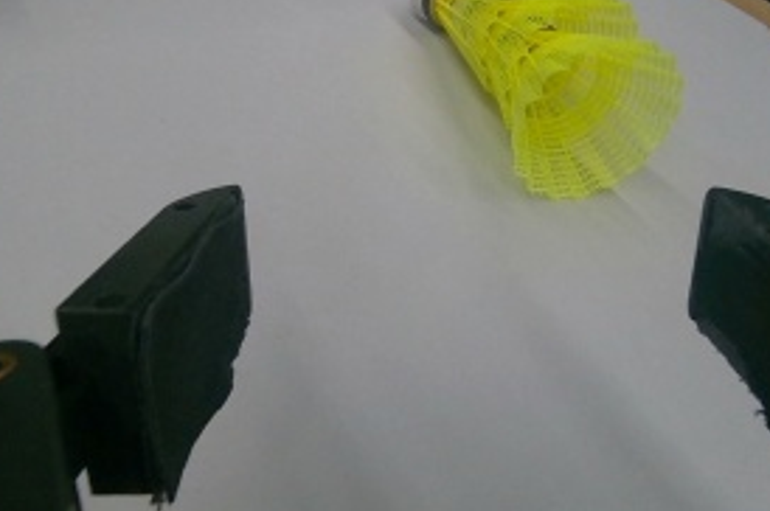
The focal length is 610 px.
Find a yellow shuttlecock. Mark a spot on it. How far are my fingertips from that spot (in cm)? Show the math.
Where the fingertips would meet: at (465, 218), depth ≈ 11.2 cm
Yellow shuttlecock: at (583, 82), depth ≈ 23.7 cm
Ahead = object depth - fingertip depth = 23.7 - 11.2 = 12.5 cm
Right of the fingertips ≈ 5.5 cm
Down from the fingertips ≈ -4.5 cm
Straight-line distance = sqrt(ahead^2 + right^2 + down^2) = sqrt(12.5^2 + 5.5^2 + (-4.5)^2) = 14.4 cm
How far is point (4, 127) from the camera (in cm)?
20.0
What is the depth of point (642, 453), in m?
0.164
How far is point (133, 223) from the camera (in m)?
0.184
